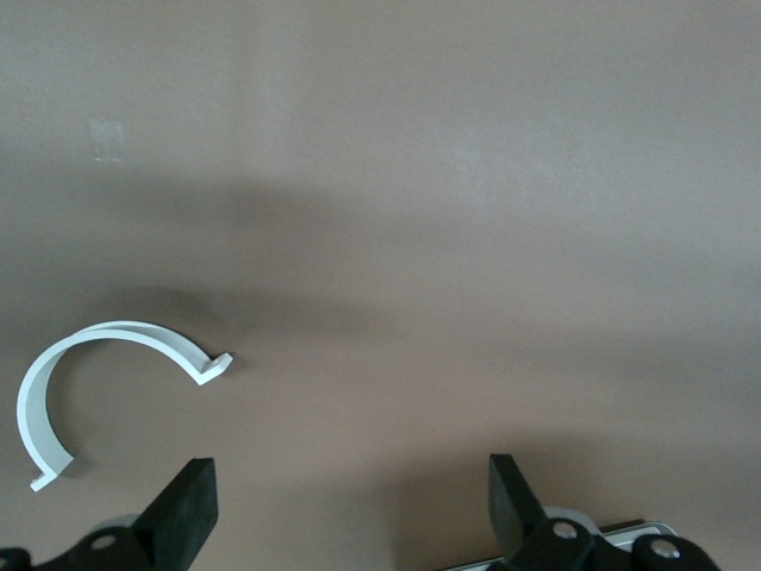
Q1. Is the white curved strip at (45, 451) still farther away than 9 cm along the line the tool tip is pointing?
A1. yep

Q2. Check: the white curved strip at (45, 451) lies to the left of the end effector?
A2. yep

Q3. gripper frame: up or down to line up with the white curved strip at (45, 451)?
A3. down

